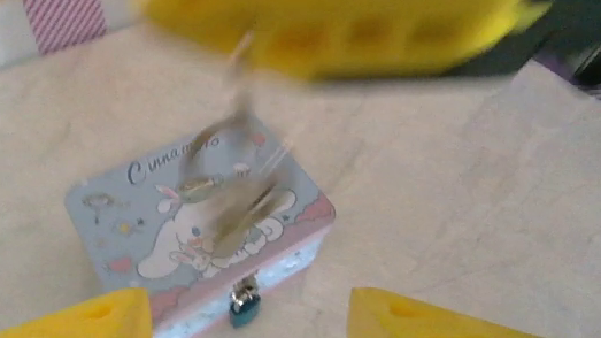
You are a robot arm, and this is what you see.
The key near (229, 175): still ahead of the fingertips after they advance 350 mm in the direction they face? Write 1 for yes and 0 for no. 0
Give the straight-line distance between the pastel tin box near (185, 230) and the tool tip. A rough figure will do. Roughly 237 mm.
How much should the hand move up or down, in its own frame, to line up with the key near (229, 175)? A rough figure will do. The TCP, moving up or down in the gripper's frame to center on the key near (229, 175), needs to go 108 mm down.
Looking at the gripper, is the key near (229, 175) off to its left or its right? Left for the key near (229, 175).
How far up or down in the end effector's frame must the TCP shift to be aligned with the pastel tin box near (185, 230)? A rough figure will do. The up/down move of the end effector in its own frame that lines it up with the pastel tin box near (185, 230) is 127 mm down.
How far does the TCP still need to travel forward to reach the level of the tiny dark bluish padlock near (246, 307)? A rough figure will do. Approx. 180 mm.
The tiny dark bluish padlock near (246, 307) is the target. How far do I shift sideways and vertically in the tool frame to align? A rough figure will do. Shift 1 mm to the right and 186 mm down.
